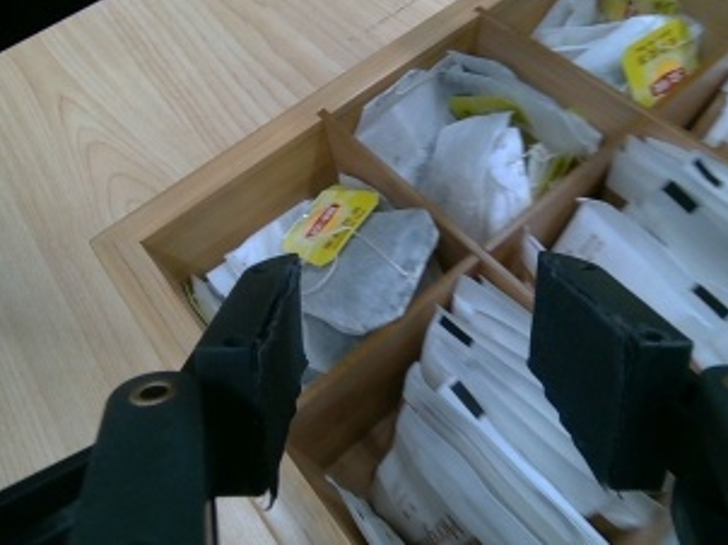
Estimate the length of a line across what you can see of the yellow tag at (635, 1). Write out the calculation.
True size ≈ 2.6 cm
Edge pixels: (606, 1), (678, 1)
Apparent size = 678 - 606 = 72 px
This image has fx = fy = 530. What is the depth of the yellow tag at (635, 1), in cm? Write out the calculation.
Distance = focal length · true size / apparent size = 530 · 2.6 / 72 = 19.1 cm
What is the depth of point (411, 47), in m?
0.177
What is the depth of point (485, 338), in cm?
12.4
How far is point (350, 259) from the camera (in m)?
0.144
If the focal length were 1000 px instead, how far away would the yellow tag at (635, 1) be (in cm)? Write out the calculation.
Distance = focal length · true size / apparent size = 1000 · 2.6 / 72 = 36.1 cm
